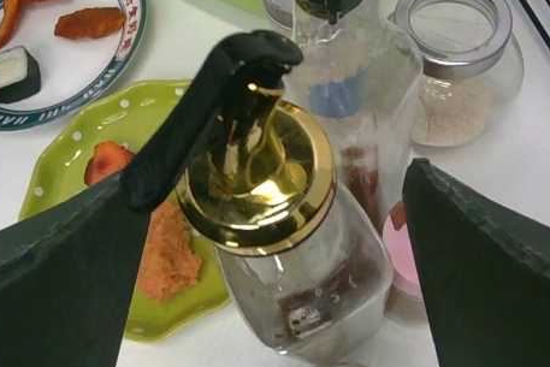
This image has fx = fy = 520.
To reach the horizontal middle of the picture, the teal-rimmed white plate at (x=81, y=64) must slide right.
Relative to the teal-rimmed white plate at (x=81, y=64), the gold cap at (x=254, y=190) in camera depth is closer.
The way the gold cap at (x=254, y=190) must go, vertically in the frame, to land at the teal-rimmed white plate at (x=81, y=64) is up.
